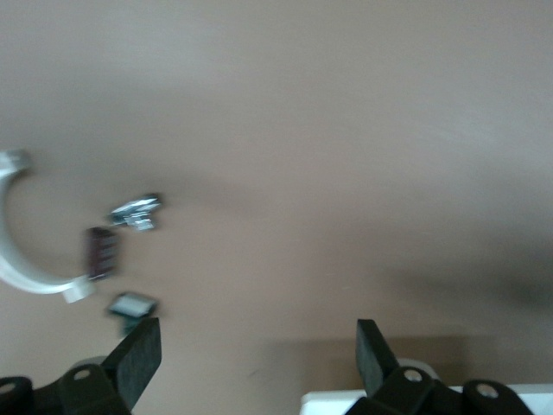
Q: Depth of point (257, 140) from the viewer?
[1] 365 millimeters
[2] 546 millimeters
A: [1]
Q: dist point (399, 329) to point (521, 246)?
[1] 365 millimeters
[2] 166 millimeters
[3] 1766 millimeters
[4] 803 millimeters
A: [2]
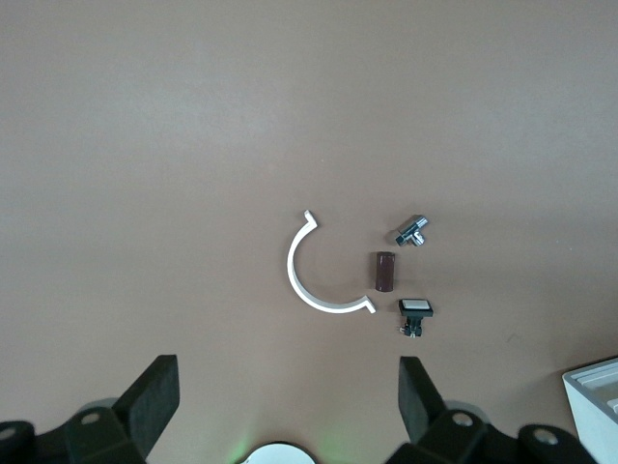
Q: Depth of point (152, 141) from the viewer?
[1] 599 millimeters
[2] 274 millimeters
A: [1]
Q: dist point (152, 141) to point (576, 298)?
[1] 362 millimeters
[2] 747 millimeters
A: [2]
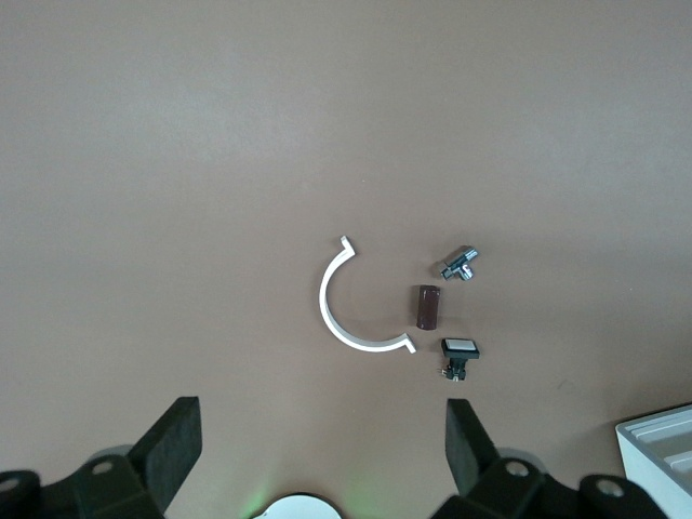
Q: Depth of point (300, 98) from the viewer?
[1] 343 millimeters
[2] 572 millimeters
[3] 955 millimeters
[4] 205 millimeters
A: [2]
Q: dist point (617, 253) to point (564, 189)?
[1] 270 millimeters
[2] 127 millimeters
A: [2]
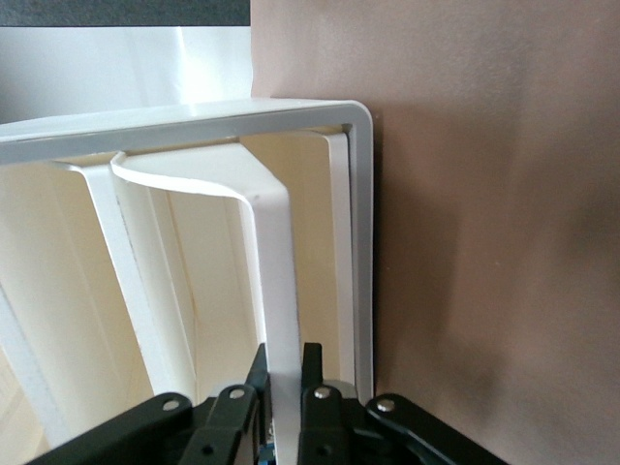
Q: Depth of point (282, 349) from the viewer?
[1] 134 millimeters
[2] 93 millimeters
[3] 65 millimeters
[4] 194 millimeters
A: [1]
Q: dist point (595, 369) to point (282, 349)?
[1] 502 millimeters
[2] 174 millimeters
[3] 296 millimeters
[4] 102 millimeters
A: [4]
